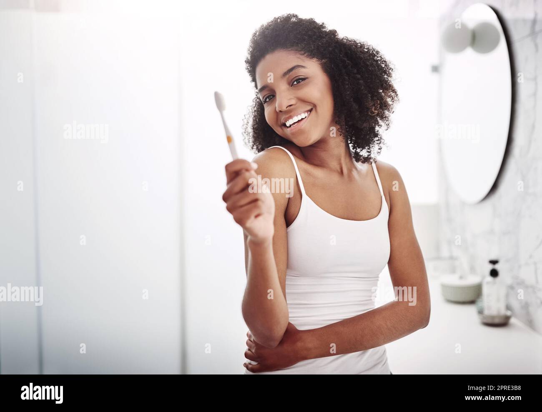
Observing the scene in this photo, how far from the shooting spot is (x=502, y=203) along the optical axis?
1.01m

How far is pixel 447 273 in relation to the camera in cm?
112

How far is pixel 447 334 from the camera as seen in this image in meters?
1.00

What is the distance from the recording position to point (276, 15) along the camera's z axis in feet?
3.15

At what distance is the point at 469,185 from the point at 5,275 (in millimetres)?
1217

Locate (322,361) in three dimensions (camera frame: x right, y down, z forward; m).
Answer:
(0.09, 0.26, 0.69)

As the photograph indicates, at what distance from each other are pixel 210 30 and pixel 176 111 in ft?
0.71

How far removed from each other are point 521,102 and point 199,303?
917 mm

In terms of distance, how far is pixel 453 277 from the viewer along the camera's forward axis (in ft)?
3.53

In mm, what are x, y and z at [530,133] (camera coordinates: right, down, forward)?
(590, -166, 939)

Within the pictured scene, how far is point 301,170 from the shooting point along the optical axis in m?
0.69

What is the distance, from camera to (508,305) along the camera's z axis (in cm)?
101

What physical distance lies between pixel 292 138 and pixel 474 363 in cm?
69

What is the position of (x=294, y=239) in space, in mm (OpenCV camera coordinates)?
(37, 53, 660)

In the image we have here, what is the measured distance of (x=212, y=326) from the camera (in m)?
1.07

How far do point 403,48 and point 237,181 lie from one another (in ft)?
2.32

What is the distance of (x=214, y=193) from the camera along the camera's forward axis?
105cm

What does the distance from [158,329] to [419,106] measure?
884mm
